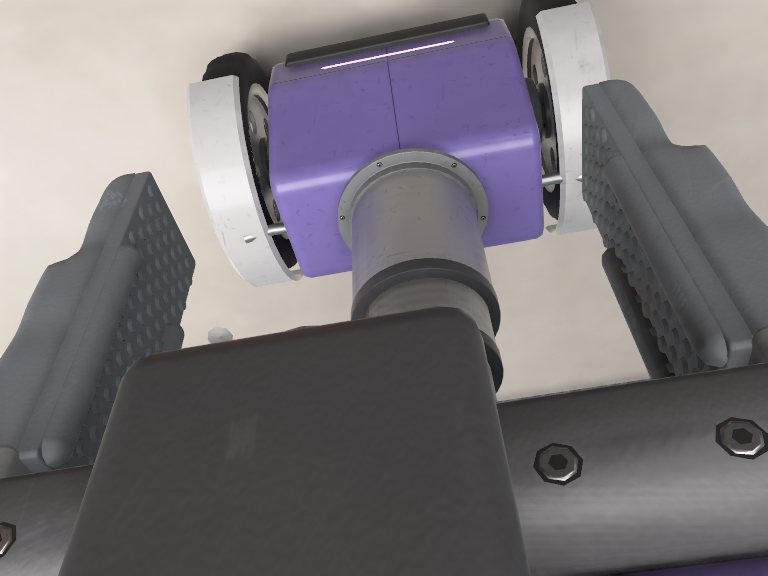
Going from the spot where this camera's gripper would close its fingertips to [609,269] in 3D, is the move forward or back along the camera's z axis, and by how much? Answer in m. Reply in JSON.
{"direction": "back", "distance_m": 0.022}

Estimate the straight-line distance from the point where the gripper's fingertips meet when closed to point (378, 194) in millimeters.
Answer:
661

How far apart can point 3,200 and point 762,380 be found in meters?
1.447

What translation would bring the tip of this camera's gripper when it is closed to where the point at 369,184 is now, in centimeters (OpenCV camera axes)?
(-1.5, -10.3, 67.9)

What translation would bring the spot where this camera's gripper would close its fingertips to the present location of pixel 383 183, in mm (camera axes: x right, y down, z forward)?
(2, -102, 665)

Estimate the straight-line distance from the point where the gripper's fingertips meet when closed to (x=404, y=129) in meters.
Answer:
0.724

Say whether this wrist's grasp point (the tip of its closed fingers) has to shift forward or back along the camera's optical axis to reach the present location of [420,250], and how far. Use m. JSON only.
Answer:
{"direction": "forward", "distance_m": 0.553}

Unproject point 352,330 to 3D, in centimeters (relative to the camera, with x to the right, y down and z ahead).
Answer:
(-0.3, 0.4, 5.6)

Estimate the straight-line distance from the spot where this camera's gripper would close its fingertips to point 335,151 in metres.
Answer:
0.722

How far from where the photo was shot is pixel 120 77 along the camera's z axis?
3.726ft

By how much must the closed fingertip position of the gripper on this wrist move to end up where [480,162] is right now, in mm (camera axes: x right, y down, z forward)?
(122, -131, 686)

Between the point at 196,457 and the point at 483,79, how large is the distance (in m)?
0.883

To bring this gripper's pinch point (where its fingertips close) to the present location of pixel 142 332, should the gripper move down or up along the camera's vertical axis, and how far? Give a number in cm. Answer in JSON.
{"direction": "down", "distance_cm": 3.3}

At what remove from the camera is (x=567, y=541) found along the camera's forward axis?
0.062m

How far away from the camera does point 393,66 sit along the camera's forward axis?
91.2 cm

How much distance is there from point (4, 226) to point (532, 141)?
3.449 ft

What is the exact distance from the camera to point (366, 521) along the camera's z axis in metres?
0.043

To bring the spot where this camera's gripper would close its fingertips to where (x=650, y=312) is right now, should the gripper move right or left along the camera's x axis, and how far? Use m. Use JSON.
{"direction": "right", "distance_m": 0.049}

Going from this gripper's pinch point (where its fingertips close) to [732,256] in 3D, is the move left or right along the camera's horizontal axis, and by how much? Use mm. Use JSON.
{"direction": "right", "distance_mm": 52}

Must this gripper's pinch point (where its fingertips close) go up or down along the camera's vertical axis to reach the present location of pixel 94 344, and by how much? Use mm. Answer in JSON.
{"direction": "down", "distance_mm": 34}
